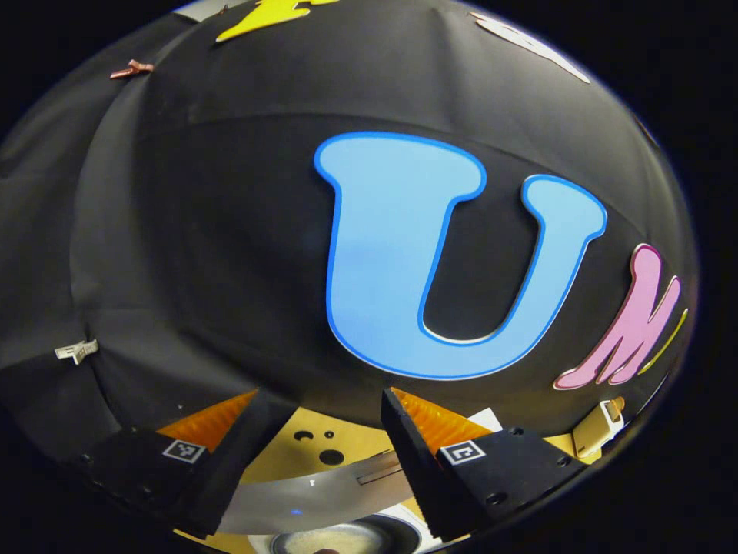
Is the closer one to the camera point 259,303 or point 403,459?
point 403,459

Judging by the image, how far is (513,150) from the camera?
0.632 feet

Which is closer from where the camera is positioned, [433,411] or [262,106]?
[433,411]

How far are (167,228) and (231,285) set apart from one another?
0.164 m

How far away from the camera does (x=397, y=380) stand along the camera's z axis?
350 millimetres

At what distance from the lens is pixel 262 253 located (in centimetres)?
28.4

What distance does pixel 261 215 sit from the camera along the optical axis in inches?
10.37

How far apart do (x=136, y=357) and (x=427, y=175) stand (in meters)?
0.612

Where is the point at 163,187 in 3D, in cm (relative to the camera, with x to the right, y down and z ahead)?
(-31.2, -16.7, 26.1)

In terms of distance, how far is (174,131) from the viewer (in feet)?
0.725

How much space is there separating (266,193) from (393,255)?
165 millimetres

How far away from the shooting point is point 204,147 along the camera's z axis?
0.760 ft

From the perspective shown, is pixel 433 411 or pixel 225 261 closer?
pixel 433 411

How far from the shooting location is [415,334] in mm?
294

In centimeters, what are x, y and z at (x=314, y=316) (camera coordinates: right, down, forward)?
(-7.1, 5.9, 31.4)

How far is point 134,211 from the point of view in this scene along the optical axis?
10.52 inches

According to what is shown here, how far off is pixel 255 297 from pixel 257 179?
181 mm

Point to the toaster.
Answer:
(596,427)
